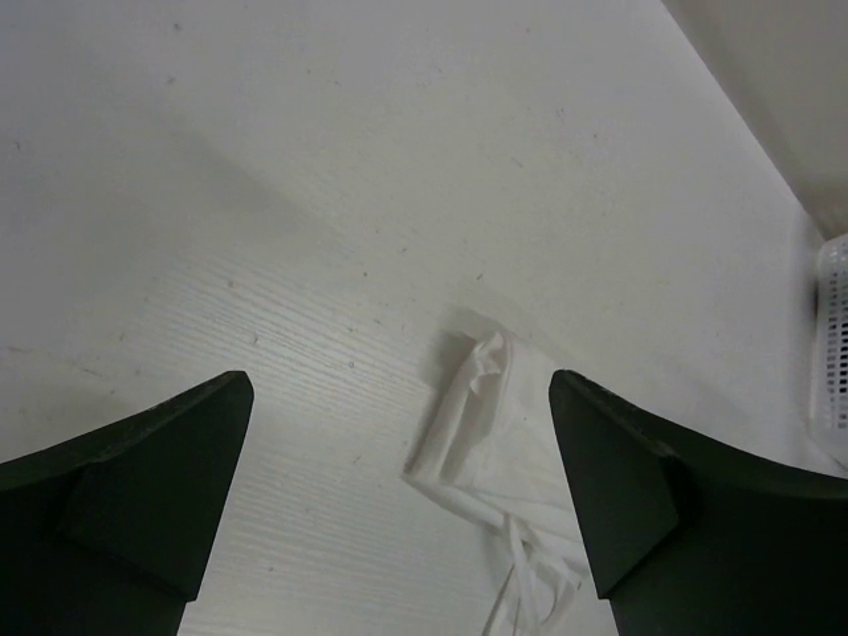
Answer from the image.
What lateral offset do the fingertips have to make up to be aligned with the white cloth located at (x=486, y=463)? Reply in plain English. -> It's 44 mm right.
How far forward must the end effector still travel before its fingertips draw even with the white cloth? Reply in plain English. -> 37 mm along the approach axis.
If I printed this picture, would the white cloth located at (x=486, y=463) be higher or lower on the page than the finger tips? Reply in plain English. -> In the picture, the white cloth located at (x=486, y=463) appears lower than the finger tips.
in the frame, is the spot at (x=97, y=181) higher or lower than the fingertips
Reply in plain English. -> In the frame, the spot at (x=97, y=181) appears higher than the fingertips.
